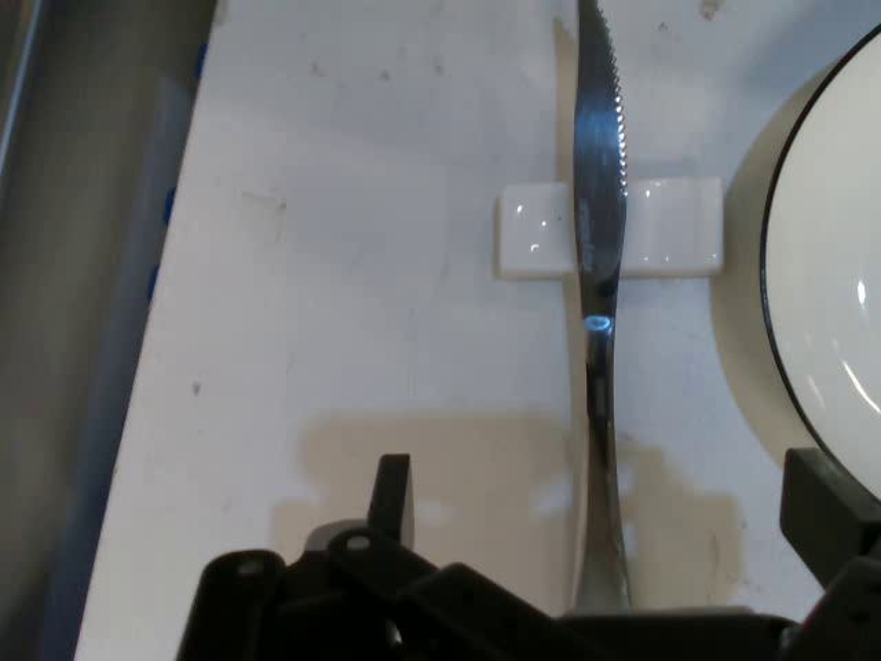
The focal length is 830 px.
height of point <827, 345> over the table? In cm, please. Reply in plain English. Its height is 1.8 cm.
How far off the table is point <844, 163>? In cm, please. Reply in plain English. It's 2.1 cm up.
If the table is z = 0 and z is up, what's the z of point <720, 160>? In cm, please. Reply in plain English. Its height is 0.0 cm.
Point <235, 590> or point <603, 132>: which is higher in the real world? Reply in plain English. It's point <235, 590>.
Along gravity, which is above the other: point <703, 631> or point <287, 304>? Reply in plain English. It's point <703, 631>.
